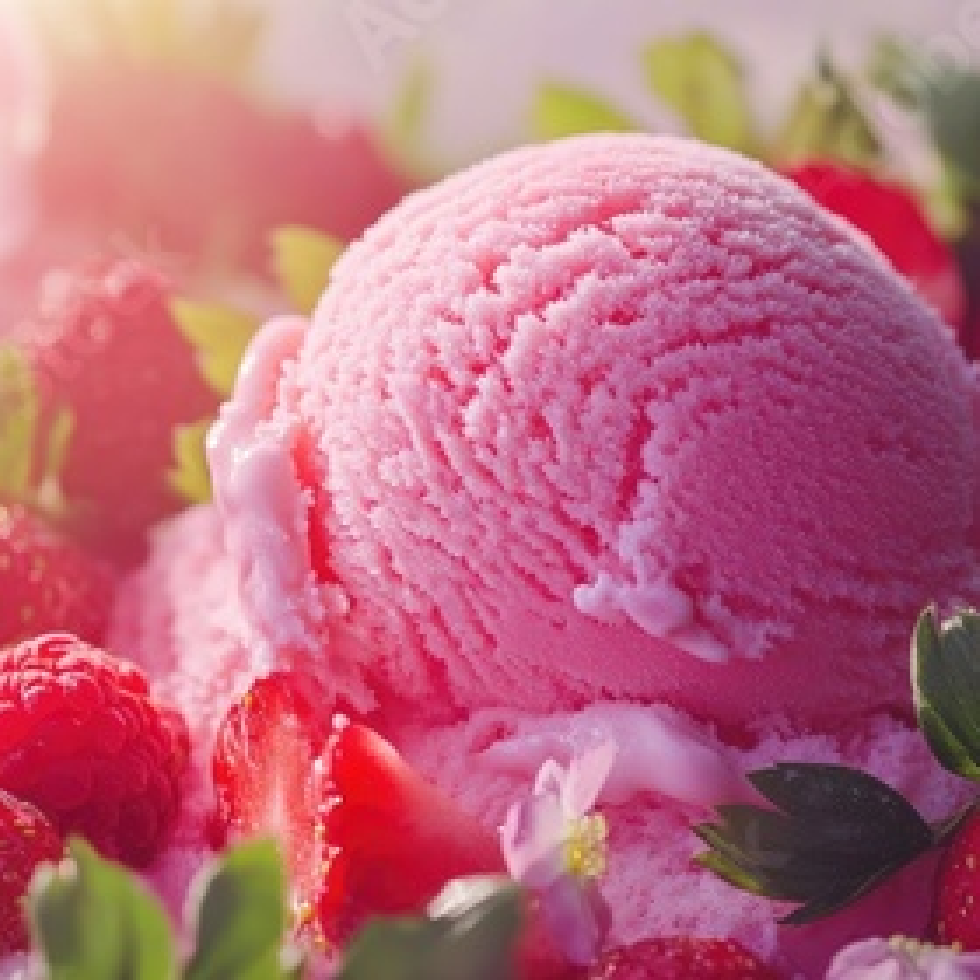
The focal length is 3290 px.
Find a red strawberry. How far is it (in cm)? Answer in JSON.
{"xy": [117, 400], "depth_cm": 30.3}
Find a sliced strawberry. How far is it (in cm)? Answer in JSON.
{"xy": [386, 834], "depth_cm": 24.3}
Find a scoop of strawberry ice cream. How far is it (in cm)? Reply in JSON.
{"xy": [617, 453], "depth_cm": 25.4}
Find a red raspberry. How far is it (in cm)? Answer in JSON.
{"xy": [75, 743], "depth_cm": 25.4}
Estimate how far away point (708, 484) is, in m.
0.25
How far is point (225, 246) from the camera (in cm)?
37.7
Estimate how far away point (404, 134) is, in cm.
40.4
